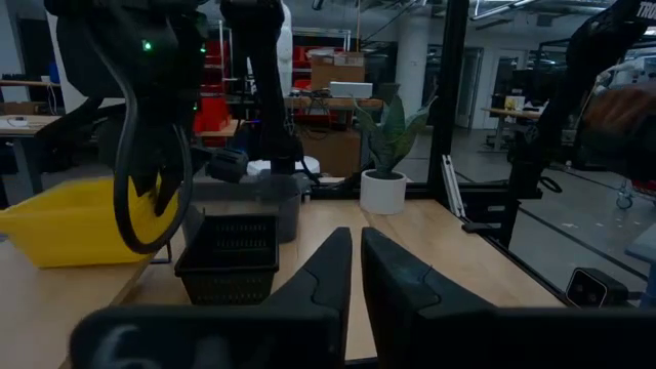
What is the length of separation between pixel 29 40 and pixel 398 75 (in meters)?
4.53

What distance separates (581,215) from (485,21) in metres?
2.96

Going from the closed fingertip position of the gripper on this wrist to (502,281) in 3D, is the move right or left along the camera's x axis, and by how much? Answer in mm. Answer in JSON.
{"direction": "right", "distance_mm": 231}

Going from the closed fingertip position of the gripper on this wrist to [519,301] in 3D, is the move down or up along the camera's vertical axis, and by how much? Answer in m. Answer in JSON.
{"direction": "down", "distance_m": 0.126}

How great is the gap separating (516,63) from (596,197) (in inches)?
86.19

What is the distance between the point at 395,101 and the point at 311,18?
4.20 m

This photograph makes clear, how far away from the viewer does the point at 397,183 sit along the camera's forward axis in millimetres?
679

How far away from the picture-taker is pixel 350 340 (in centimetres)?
34.7

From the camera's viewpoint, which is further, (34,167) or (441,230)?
(34,167)

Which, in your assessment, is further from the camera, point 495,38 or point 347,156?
point 495,38

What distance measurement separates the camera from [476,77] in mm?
4569

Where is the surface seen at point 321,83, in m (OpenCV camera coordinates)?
(-0.067, -0.744, 2.367)

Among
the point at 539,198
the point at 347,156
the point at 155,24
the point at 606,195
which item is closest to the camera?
the point at 155,24

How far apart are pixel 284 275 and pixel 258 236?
7.7cm

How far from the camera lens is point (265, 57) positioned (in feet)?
1.92

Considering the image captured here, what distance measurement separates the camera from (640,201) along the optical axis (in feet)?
10.40

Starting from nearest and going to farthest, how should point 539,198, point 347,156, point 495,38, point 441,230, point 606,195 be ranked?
point 441,230 → point 539,198 → point 347,156 → point 606,195 → point 495,38

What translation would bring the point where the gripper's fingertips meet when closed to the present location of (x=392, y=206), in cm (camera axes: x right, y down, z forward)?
(11.7, 2.0, 58.1)

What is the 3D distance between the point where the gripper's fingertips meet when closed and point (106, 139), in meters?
0.32

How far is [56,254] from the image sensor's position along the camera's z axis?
1.303 ft

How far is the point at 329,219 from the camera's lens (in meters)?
0.66

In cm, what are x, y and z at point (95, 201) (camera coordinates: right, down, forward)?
(-32.5, 1.9, 45.5)

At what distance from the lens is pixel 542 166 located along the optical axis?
78.0 cm

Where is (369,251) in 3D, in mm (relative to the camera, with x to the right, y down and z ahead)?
(11, 17, 91)

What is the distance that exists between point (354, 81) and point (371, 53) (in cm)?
225.7

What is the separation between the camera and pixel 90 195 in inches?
17.82

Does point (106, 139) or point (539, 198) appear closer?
point (106, 139)
